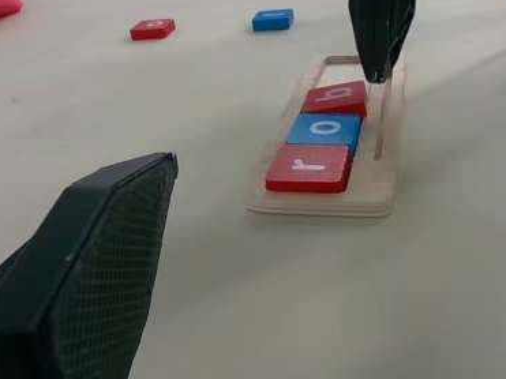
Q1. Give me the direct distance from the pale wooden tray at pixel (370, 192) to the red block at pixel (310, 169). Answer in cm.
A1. about 2.4 cm

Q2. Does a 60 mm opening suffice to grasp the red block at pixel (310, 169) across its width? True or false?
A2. true

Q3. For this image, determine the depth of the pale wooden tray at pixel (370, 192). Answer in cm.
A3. about 19.6 cm

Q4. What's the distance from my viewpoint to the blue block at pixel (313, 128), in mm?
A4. about 225 mm

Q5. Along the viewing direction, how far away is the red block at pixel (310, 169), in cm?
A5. about 20.2 cm

